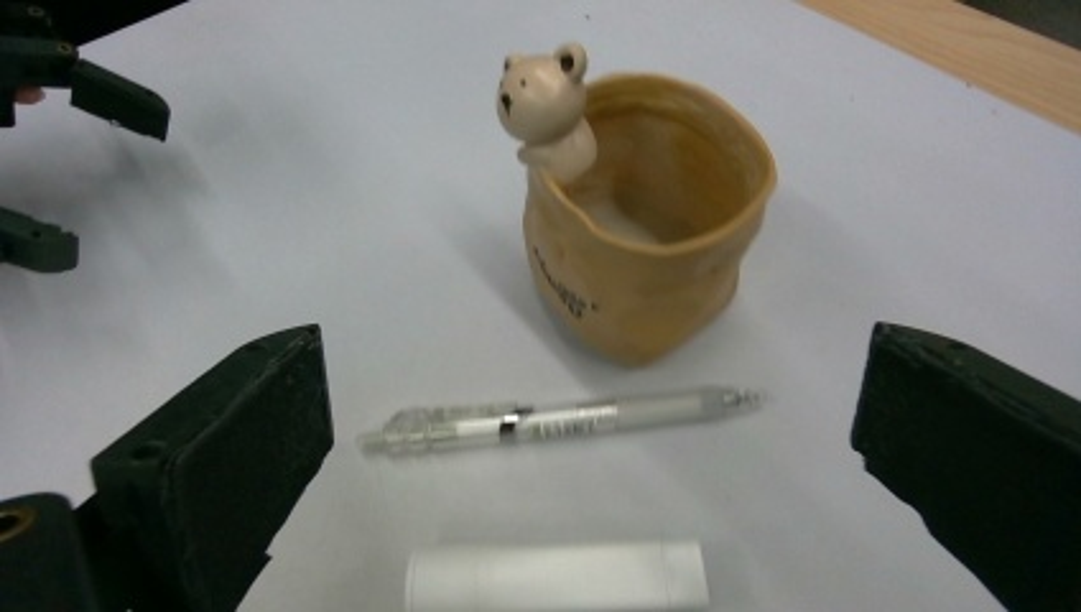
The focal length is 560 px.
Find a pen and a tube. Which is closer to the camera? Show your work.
Pen: at (562, 422), depth ~ 20.7 cm
Tube: at (557, 577), depth ~ 16.3 cm
Compare the depths: 16.3 < 20.7
Closer: tube
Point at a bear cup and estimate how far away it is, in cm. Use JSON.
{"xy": [651, 263], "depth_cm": 15.6}
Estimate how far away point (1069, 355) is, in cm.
20.3
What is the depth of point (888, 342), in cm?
7.9
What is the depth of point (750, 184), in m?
0.174
